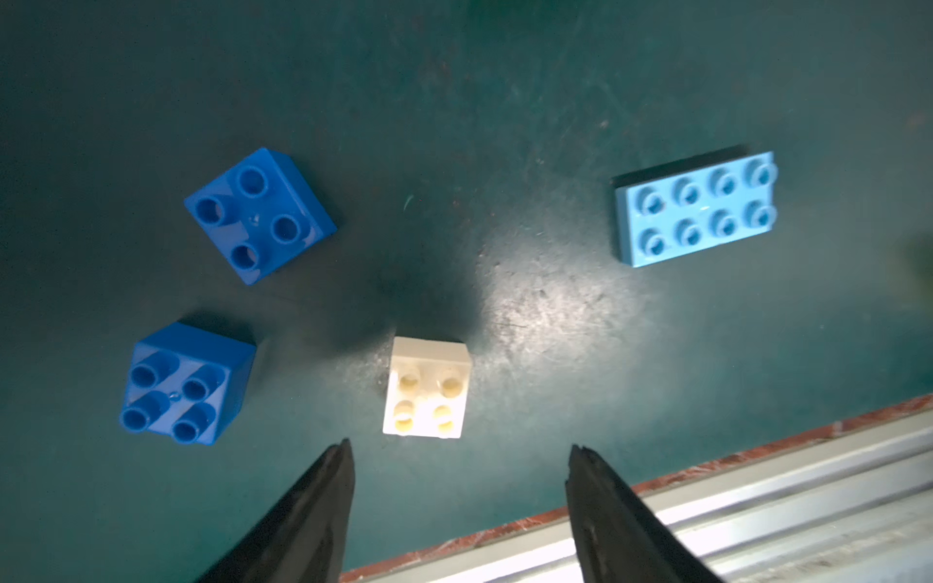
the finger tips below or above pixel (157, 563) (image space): above
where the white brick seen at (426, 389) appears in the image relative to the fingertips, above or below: above
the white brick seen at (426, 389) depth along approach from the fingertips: 33 millimetres
